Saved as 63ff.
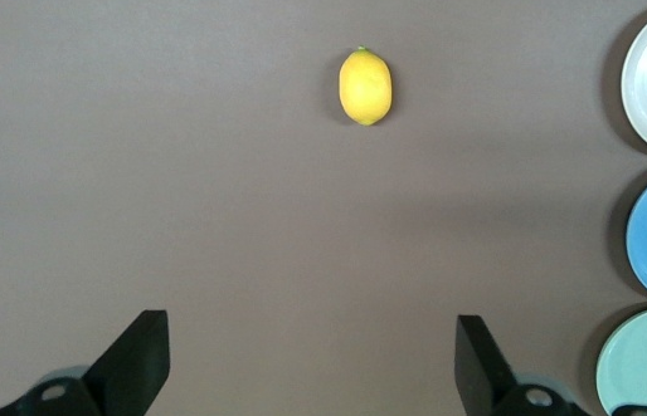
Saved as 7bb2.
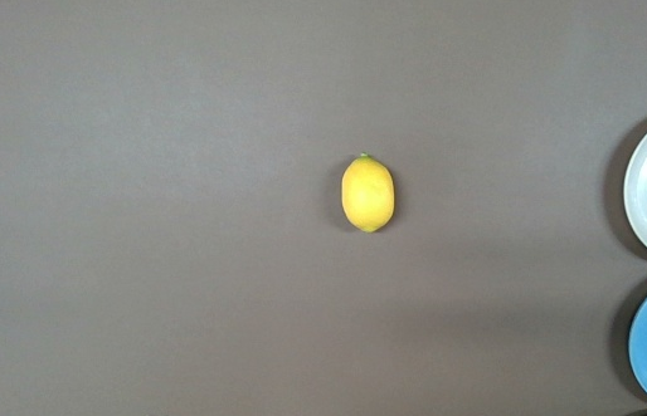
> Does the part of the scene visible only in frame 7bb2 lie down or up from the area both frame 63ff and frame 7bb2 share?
Up
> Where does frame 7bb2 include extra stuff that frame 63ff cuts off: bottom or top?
Top
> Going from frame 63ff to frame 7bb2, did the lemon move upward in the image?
No
